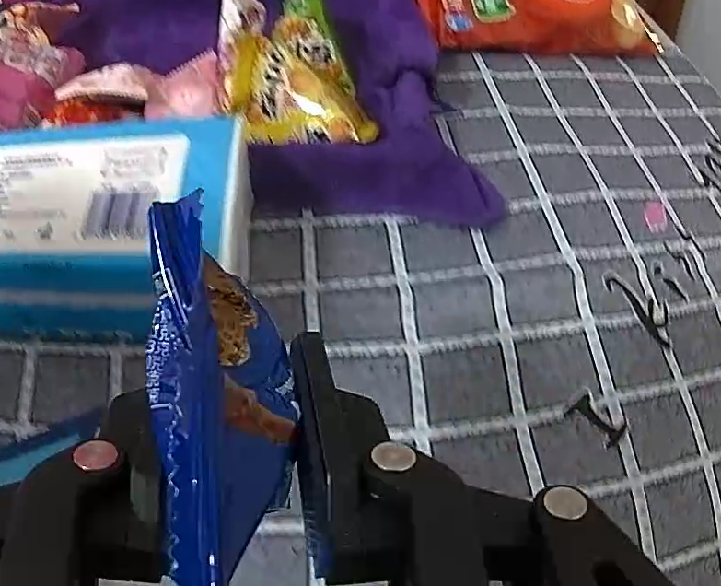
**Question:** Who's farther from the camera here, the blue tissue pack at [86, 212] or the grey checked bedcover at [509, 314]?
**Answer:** the grey checked bedcover

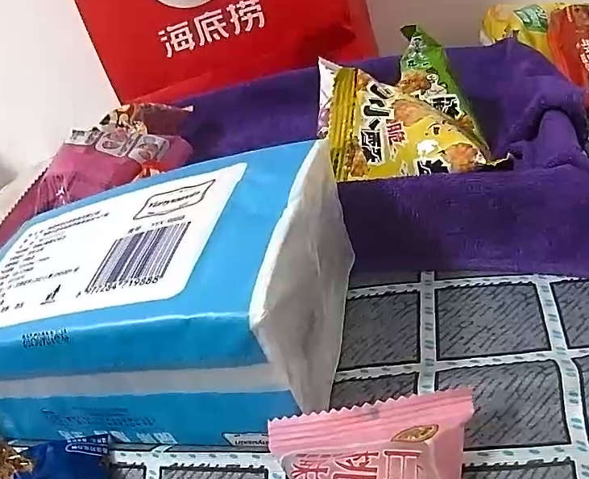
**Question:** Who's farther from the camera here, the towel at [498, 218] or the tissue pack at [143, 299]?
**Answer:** the towel

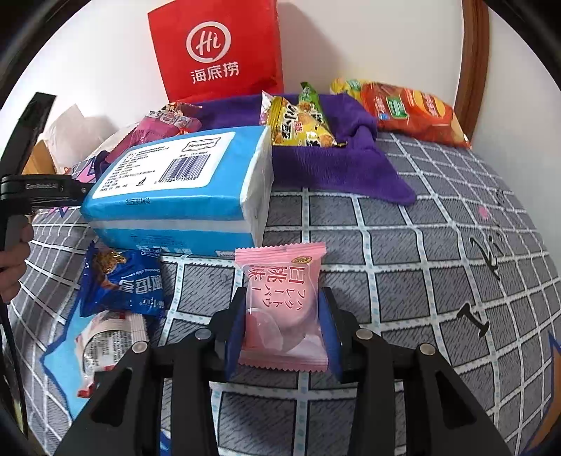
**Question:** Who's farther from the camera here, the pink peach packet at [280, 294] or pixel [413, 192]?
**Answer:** pixel [413, 192]

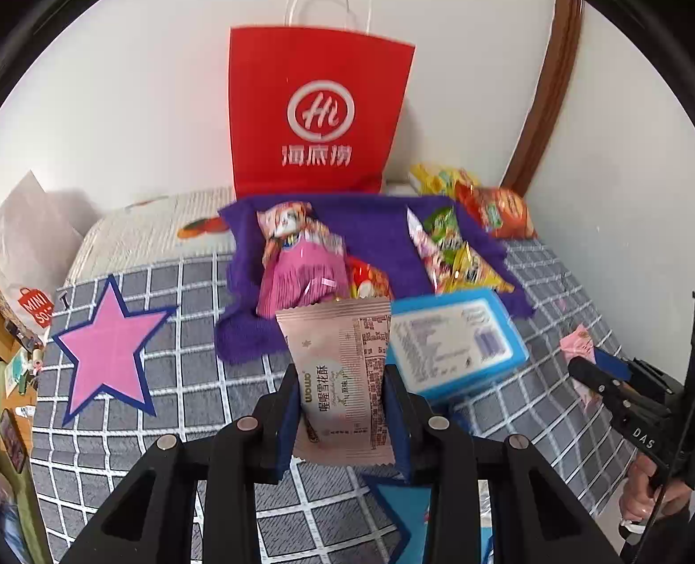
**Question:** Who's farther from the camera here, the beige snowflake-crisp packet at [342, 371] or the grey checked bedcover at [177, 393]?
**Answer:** the grey checked bedcover

